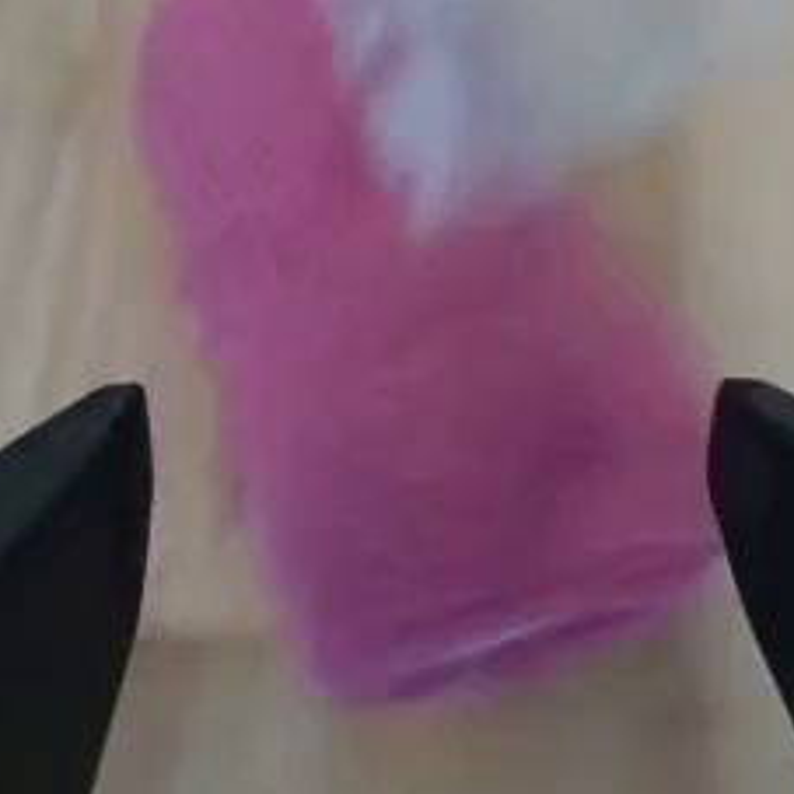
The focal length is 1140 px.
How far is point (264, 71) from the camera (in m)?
0.170
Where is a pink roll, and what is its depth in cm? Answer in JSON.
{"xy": [459, 379], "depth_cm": 14.9}
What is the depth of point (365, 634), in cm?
14.1
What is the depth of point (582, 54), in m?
0.180
